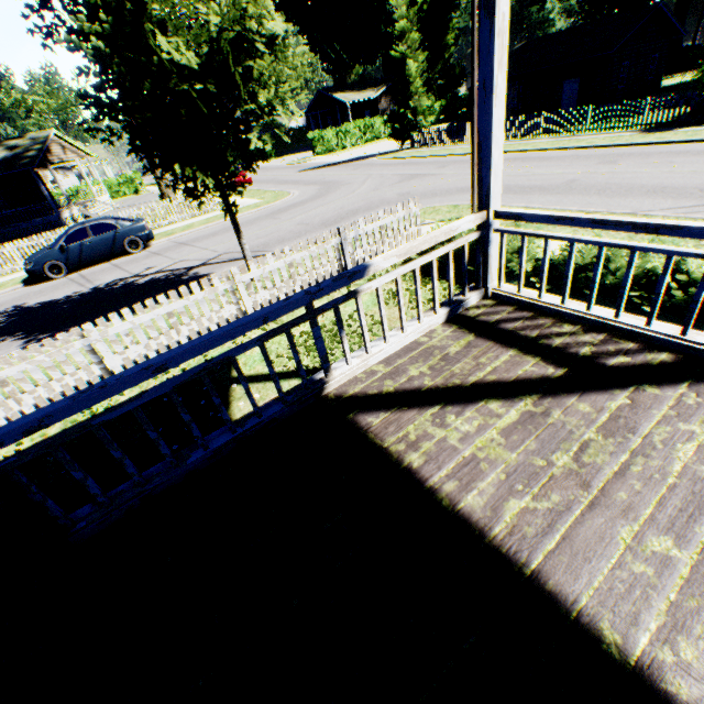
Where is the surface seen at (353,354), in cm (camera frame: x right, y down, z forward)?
(2, 3, 392)

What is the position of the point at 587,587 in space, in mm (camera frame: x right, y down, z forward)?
(1246, 1246, 1858)

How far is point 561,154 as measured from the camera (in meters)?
15.9

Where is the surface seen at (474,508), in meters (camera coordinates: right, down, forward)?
(0.81, 1.03, 2.32)

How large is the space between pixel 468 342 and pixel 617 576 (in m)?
2.36

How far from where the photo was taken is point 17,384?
7012 mm

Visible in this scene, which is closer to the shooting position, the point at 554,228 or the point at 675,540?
the point at 675,540

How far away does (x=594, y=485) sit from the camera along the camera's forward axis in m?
2.30

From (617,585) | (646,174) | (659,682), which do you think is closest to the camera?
(659,682)

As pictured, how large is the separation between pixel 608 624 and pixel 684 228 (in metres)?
2.85

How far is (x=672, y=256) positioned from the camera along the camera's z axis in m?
2.91

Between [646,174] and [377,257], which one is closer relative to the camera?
[377,257]

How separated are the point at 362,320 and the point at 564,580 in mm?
2494

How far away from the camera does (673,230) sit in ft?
9.22

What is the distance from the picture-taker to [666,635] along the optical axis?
65.1 inches

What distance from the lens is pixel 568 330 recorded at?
3686 millimetres

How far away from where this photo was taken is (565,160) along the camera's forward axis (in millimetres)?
14789

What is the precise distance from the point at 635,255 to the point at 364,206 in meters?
12.8

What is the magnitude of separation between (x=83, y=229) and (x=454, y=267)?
593 inches

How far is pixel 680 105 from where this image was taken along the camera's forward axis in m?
15.4

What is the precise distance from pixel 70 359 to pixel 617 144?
68.4 ft

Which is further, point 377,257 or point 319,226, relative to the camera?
point 319,226

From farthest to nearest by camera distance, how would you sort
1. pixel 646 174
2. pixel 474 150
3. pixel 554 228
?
pixel 646 174, pixel 474 150, pixel 554 228
